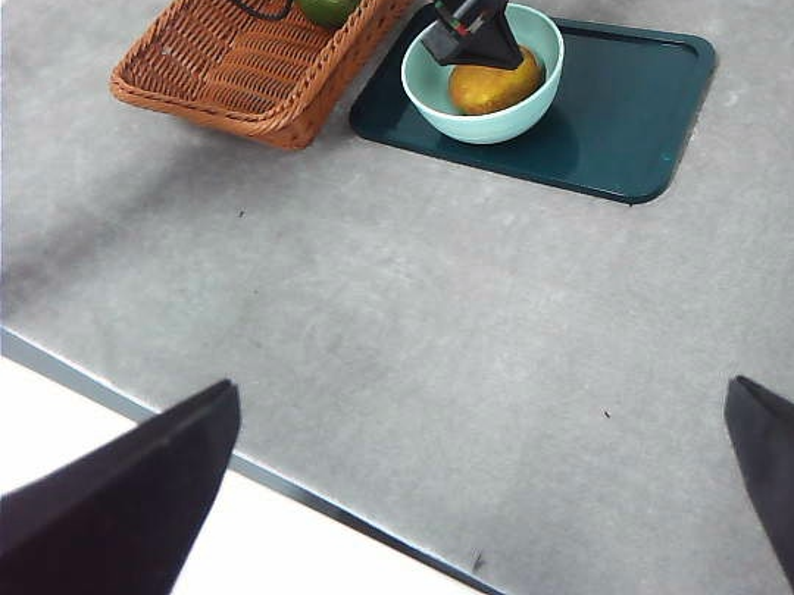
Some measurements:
the small oval brownish-orange fruit side-to-side offset from the fingertips: Left by 0.3 cm
planar gripper move to the large round mint-green bowl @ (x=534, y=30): Right by 3.9 cm, up by 3.9 cm
finger-to-dark rectangular tray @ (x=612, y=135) gap: 39.6 cm
